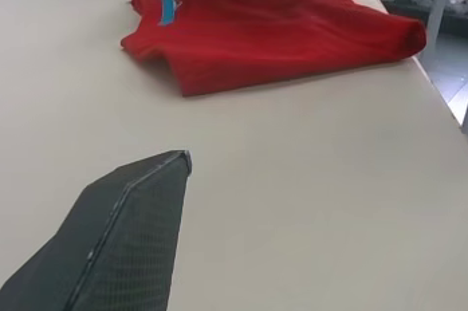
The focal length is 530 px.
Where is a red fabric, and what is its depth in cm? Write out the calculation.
Location: (267, 23)
Endpoints: (126, 36), (415, 20)
Size in the image = √((415 − 126)² + (36 − 20)²) = 289 px
Physical size ≈ 22.4 cm
Distance from the camera = focal length × physical size ÷ size in the image = 530 × 22.4 ÷ 289 = 41.1 cm
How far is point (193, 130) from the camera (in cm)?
30.9
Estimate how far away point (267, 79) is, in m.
0.368
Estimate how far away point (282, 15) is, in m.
0.435
